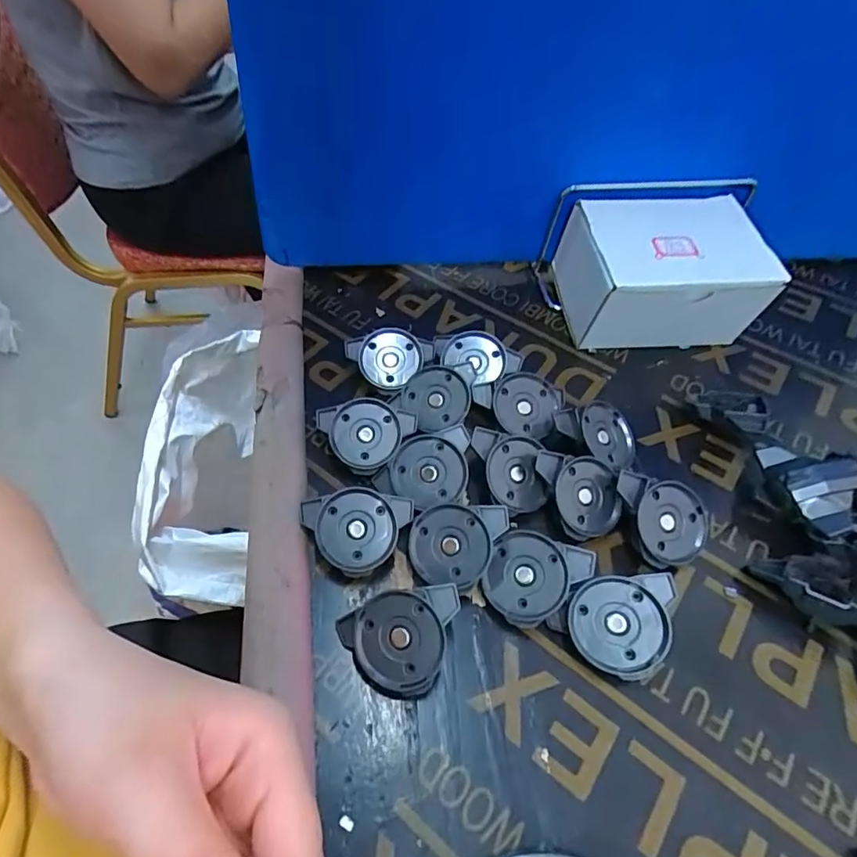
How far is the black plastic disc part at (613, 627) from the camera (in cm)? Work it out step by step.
Edge pixels: (566, 629), (672, 629)
Real size ≈ 5.1 cm
Size in the image = 672 - 566 = 106 px
Focal length ≈ 510 px
Depth = focal length × real size / size in the image = 510 × 5.1 / 106 = 24.5 cm
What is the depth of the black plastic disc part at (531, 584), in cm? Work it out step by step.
Edge pixels: (495, 542), (593, 576)
Real size ≈ 5.2 cm
Size in the image = √((593 - 495)² + (576 - 542)²) = 104 px
Depth = focal length × real size / size in the image = 510 × 5.2 / 104 = 25.5 cm
